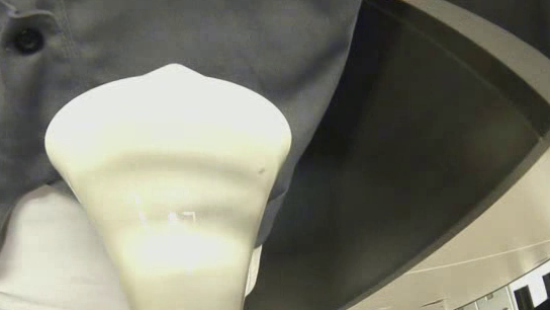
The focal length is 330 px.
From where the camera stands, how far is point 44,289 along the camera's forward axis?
0.799ft

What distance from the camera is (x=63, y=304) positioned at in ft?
0.856

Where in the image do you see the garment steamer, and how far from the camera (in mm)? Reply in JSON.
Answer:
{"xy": [172, 221], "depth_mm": 113}

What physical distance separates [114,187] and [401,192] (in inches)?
6.49

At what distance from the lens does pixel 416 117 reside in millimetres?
183

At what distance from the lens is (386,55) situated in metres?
0.197

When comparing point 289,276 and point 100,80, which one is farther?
point 289,276

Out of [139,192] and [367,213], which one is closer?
[139,192]

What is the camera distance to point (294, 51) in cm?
18.0

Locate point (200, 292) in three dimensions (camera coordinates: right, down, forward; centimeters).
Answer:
(-2.6, 5.7, 10.9)

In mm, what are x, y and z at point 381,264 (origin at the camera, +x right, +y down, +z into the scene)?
(80, 84, 218)

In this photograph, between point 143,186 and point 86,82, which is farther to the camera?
point 86,82

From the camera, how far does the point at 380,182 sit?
217mm

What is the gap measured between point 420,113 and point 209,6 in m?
0.129

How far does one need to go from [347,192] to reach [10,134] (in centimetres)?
23.9

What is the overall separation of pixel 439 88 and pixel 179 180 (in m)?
0.146

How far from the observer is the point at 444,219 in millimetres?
166

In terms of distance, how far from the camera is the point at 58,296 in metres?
0.253
